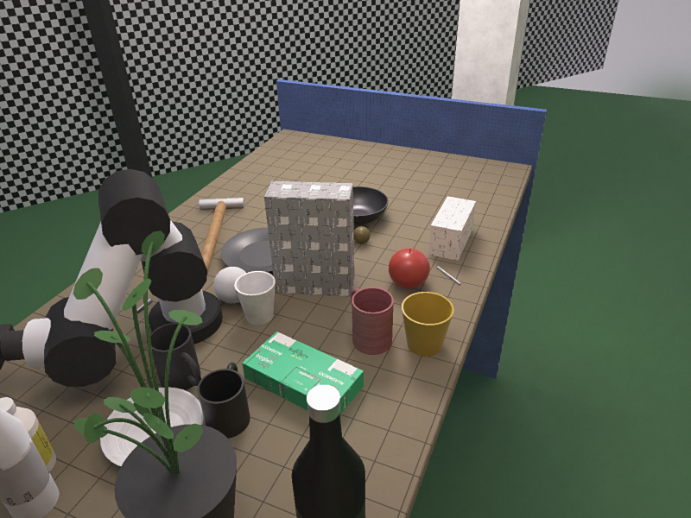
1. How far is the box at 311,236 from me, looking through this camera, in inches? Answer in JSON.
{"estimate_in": 40.7}
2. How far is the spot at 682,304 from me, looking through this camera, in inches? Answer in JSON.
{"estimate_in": 94.5}
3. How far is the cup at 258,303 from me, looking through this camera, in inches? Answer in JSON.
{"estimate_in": 39.5}
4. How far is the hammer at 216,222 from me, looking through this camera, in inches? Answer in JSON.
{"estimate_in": 51.6}
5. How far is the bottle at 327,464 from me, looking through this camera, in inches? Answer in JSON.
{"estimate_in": 20.9}
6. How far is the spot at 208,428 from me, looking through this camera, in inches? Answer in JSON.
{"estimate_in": 27.4}
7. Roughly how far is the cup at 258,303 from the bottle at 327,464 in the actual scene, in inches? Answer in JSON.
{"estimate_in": 20.0}
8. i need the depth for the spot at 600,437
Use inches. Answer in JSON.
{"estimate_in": 72.7}
